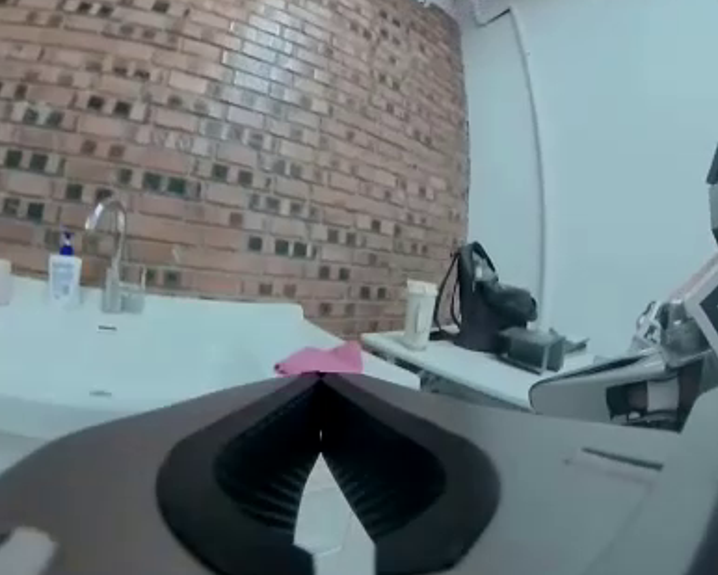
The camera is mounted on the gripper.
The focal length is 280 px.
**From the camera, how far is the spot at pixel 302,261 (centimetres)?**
86.5 cm

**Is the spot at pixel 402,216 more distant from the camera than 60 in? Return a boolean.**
false

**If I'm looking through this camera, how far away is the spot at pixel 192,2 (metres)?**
0.498 m

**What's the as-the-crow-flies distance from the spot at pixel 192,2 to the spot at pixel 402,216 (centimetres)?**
107.3 cm

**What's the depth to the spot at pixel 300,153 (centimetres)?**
80.5 cm

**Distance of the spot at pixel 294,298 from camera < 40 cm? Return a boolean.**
false

